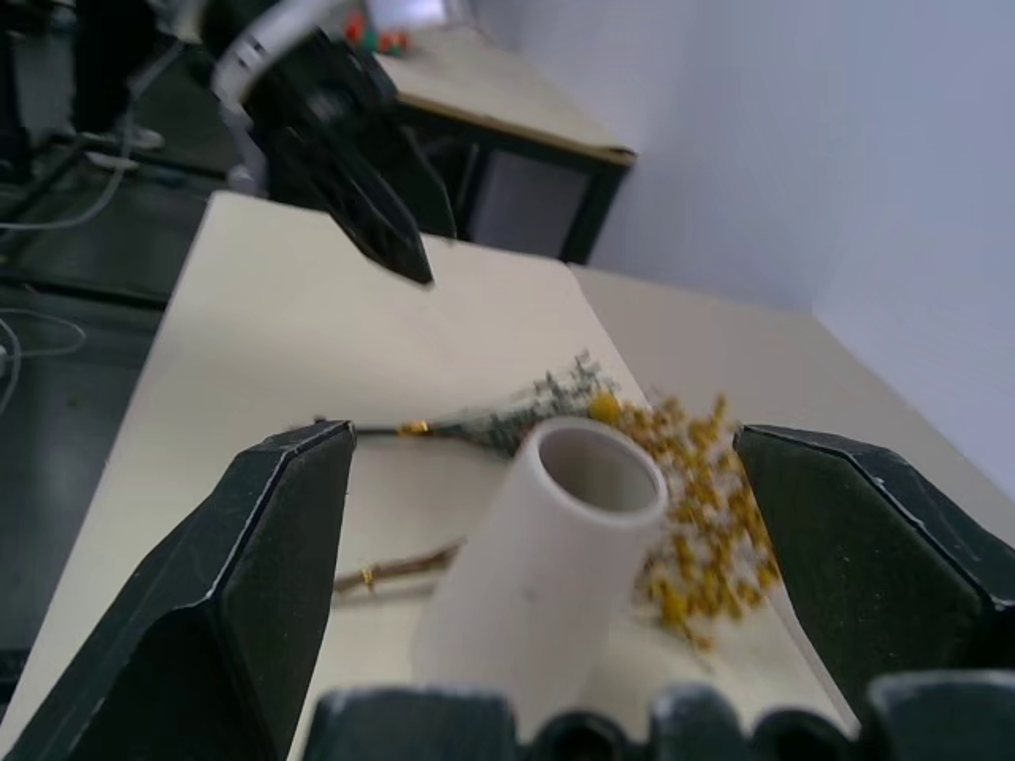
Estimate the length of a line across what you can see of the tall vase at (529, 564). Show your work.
Real span: about 6.7 cm
Endpoints: (473, 533), (615, 613)
Span in the image = sqrt((615 - 473)^2 + (613 - 533)^2) = 163 px
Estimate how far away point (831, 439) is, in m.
0.085
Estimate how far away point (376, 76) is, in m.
0.283
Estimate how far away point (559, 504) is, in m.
0.217
